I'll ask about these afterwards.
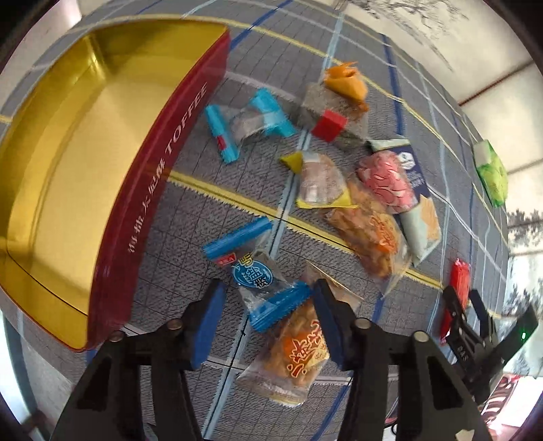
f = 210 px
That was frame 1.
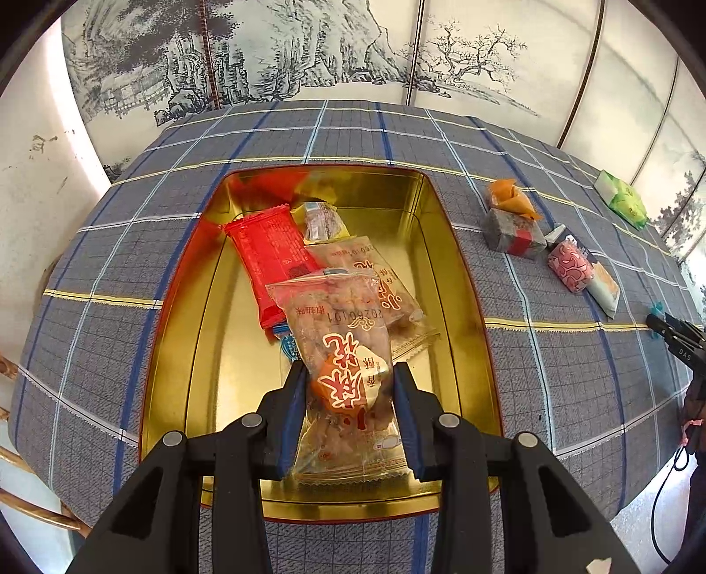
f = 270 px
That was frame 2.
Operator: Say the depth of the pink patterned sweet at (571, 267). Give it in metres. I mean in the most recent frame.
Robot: 0.20 m.
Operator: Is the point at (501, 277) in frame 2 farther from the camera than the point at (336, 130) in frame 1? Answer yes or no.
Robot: Yes.
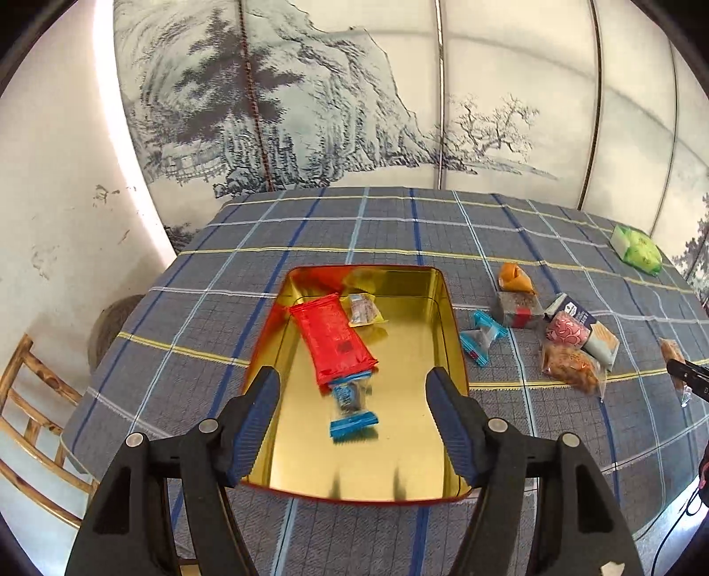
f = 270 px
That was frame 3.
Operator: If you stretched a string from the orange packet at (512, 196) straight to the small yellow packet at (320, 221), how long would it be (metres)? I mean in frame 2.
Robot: 0.20 m.
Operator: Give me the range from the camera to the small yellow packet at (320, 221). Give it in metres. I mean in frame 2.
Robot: 0.21 m.
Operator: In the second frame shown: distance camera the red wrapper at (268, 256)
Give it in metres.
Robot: 0.19 m.
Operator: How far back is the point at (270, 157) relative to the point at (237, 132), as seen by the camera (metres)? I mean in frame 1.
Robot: 0.02 m.
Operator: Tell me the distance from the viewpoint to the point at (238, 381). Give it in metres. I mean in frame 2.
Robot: 0.16 m.
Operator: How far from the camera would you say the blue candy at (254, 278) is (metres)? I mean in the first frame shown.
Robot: 0.12 m.
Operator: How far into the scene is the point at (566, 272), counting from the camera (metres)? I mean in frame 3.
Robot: 0.35 m.
